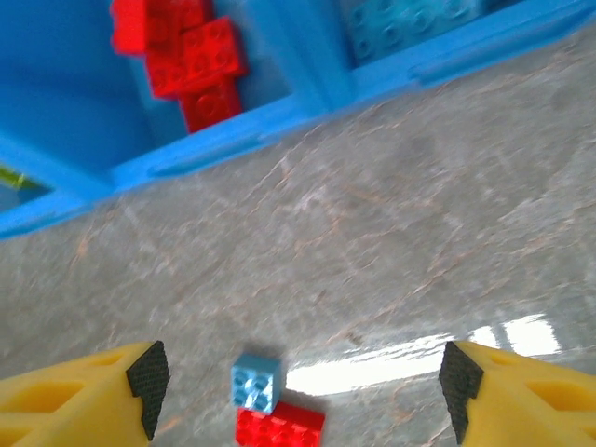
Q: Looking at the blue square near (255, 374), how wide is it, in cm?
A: Roughly 3.7cm
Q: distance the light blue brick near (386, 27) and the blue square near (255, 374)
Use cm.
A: Roughly 23.5cm
